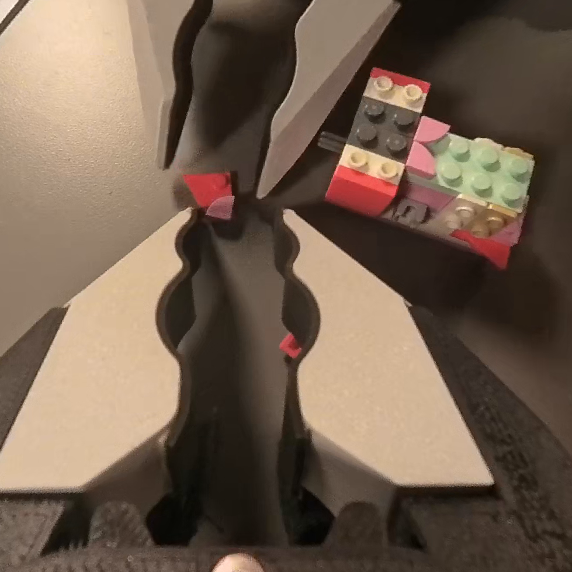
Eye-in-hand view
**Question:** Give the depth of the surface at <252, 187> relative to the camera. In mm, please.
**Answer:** 156 mm.

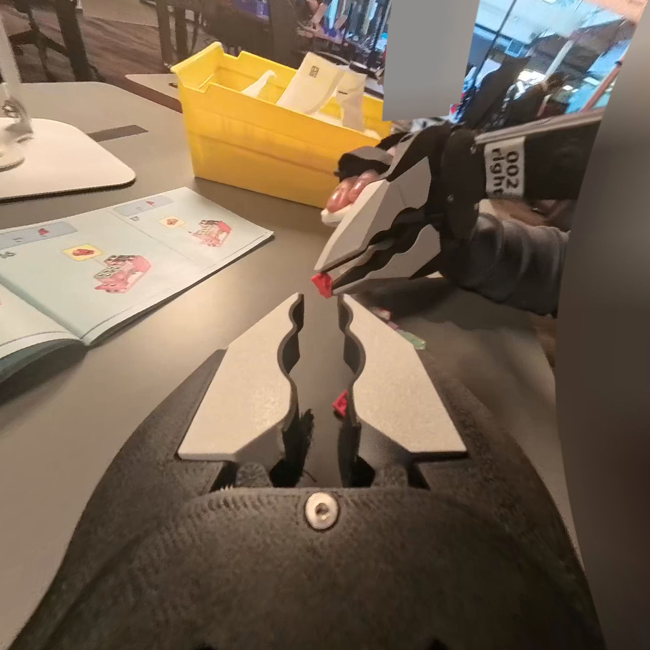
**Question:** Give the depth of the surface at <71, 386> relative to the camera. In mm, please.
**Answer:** 149 mm.

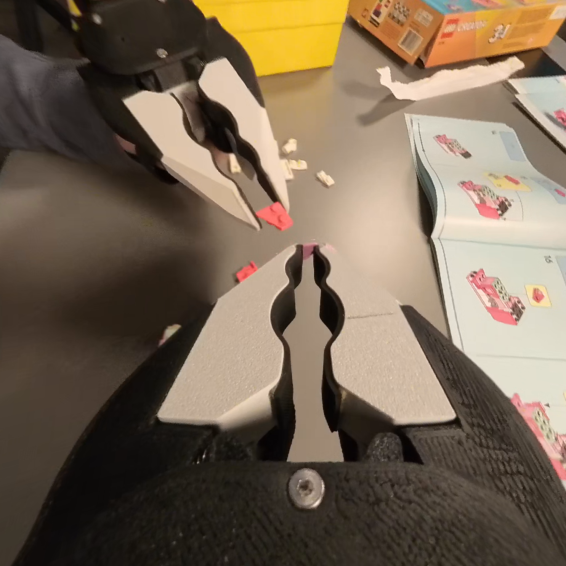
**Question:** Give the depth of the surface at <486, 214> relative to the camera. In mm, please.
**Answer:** 242 mm.

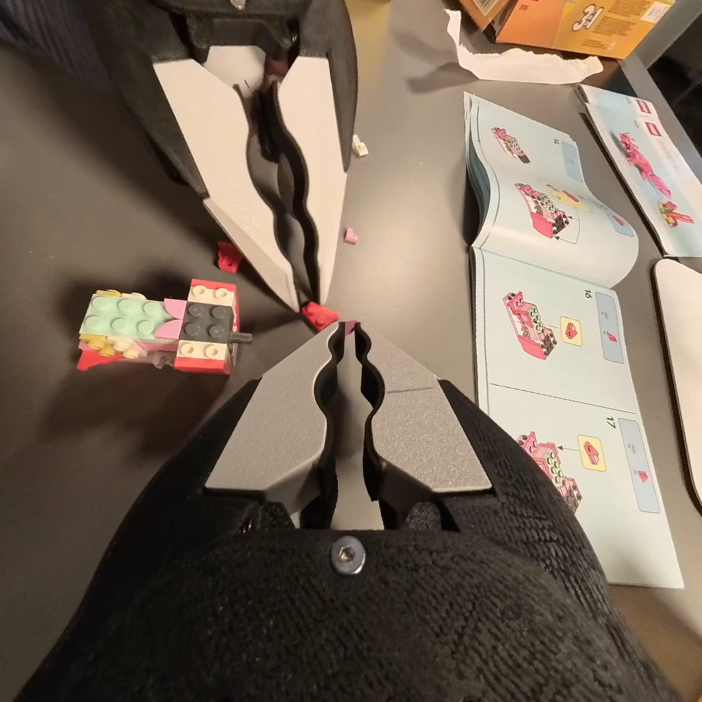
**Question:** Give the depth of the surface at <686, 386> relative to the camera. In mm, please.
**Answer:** 216 mm.

